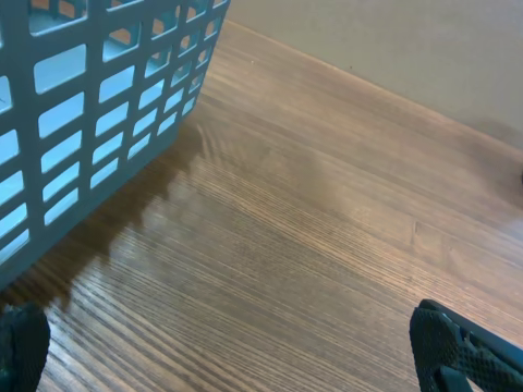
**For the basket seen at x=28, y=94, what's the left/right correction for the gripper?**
left: 73 millimetres

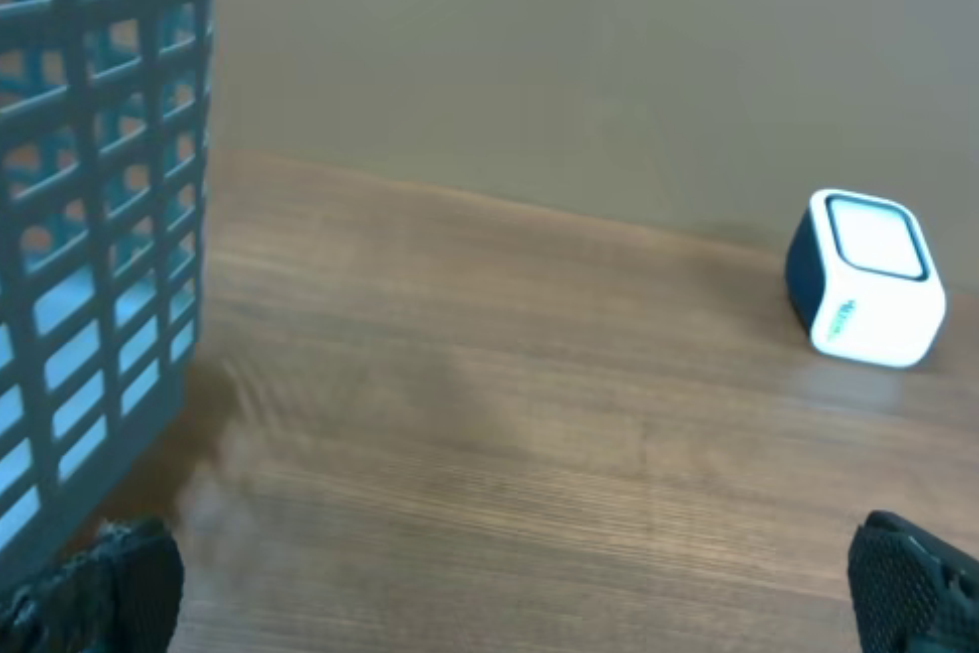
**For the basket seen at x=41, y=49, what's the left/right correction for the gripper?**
left: 120 millimetres

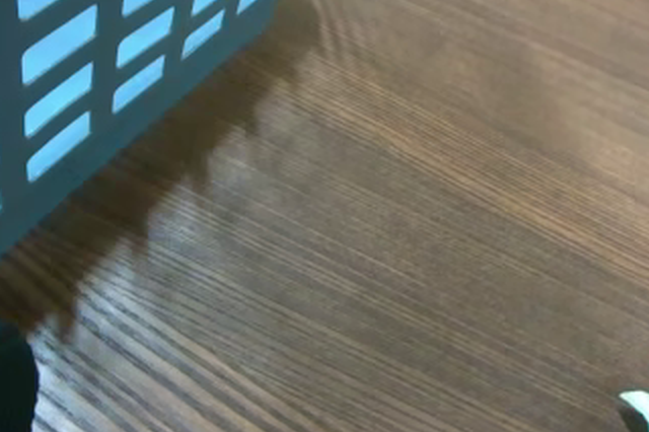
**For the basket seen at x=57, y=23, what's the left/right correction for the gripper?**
left: 77 millimetres

